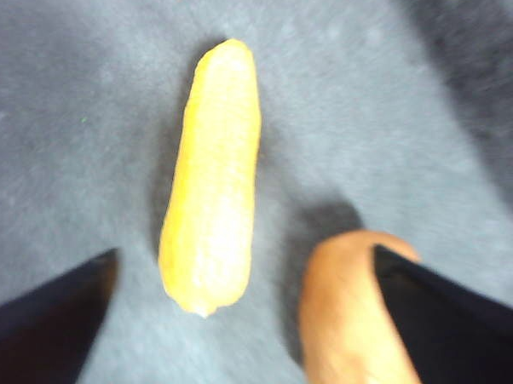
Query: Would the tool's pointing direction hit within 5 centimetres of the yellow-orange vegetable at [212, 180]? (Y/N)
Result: Y
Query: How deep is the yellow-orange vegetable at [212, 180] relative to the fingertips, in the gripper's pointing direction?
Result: 51 millimetres
